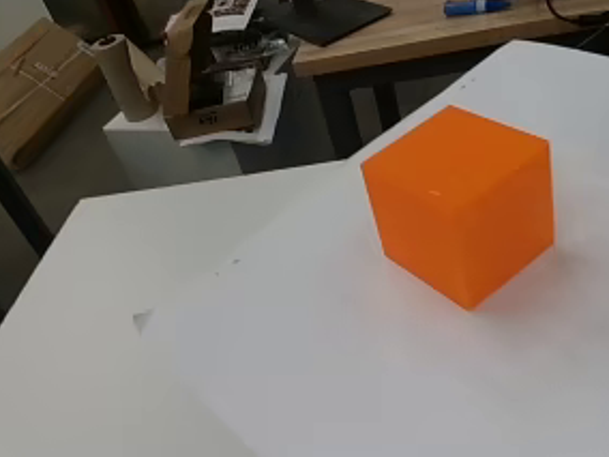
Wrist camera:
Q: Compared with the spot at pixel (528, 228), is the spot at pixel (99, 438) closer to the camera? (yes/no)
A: no
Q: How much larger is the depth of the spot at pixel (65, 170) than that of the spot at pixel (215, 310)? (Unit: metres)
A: 2.535
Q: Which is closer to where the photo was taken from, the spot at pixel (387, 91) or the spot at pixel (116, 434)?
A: spot at pixel (116, 434)
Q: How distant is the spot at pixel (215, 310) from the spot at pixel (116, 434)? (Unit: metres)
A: 0.235
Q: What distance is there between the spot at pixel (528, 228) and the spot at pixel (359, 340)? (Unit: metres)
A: 0.077
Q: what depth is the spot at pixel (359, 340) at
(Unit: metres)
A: 0.253
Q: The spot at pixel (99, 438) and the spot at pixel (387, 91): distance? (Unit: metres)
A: 1.482
